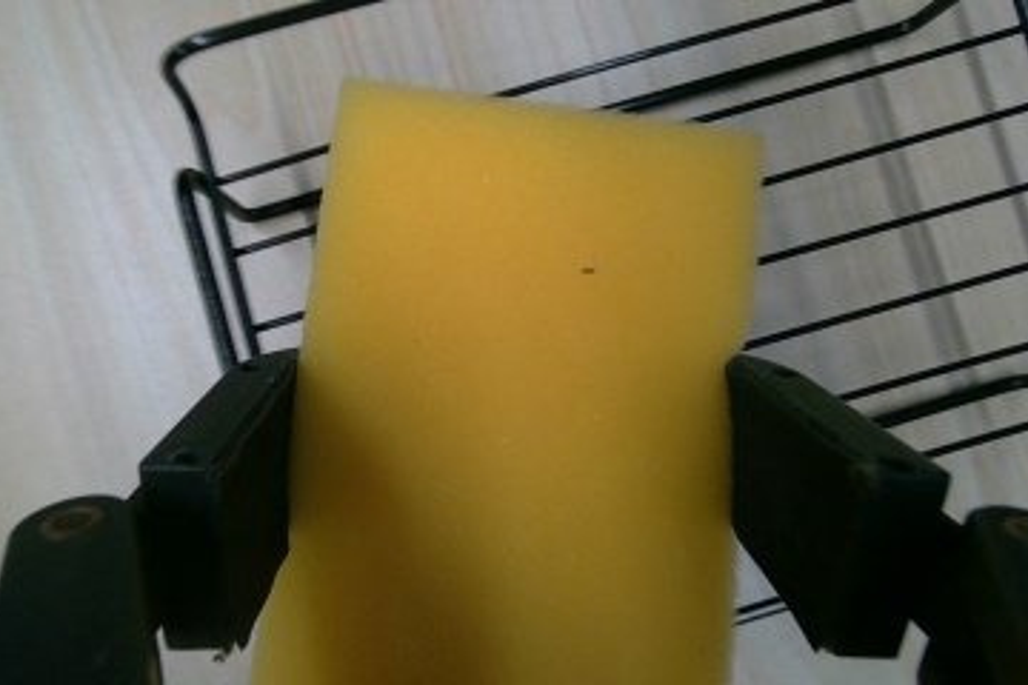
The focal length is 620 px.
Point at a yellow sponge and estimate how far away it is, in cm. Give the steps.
Pixel: (526, 309)
Endpoints: (298, 382), (728, 418)
Apparent size = sqrt((728 - 298)**2 + (418 - 382)**2) = 432 px
True size ~ 5.7 cm
Depth = focal length * true size / apparent size = 620 * 5.7 / 432 = 8.2 cm
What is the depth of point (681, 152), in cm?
8.0
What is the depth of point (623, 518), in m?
0.078
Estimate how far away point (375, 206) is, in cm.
8.0
